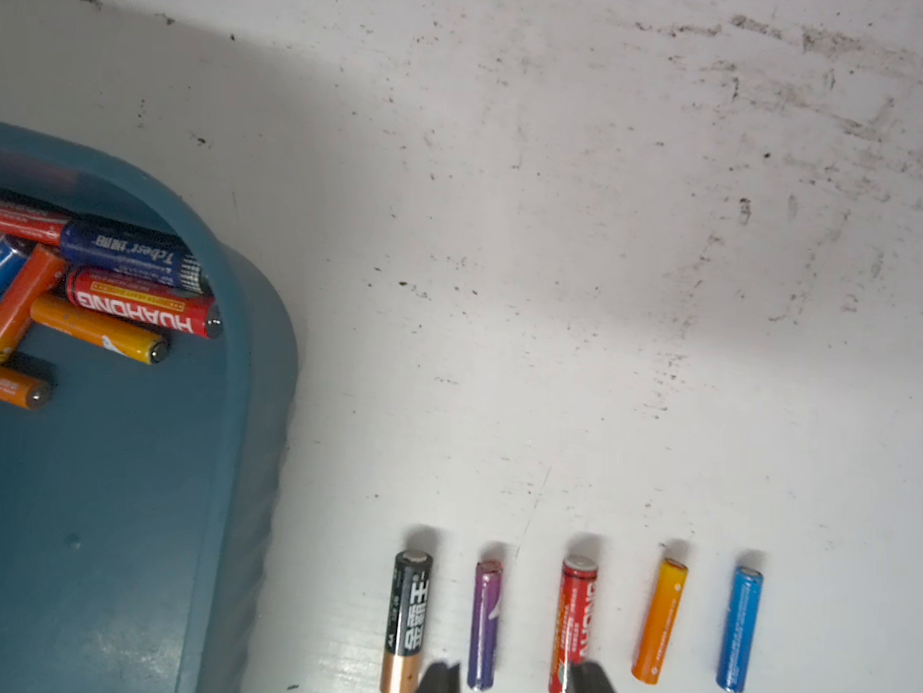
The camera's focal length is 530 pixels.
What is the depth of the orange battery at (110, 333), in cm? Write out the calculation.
Actual size ≈ 4.7 cm
Endpoints: (32, 305), (166, 354)
Apparent size = √((166 - 32)² + (354 - 305)²) = 143 px
Distance from the camera = focal length × actual size / apparent size = 530 × 4.7 / 143 = 17.4 cm
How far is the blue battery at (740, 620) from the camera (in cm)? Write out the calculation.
Actual size ≈ 4.4 cm
Endpoints: (728, 691), (750, 569)
Apparent size = √((750 - 728)² + (691 - 569)²) = 124 px
Distance from the camera = focal length × actual size / apparent size = 530 × 4.4 / 124 = 18.8 cm
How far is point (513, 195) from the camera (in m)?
0.190
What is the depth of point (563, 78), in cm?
18.8
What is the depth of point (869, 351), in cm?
19.7
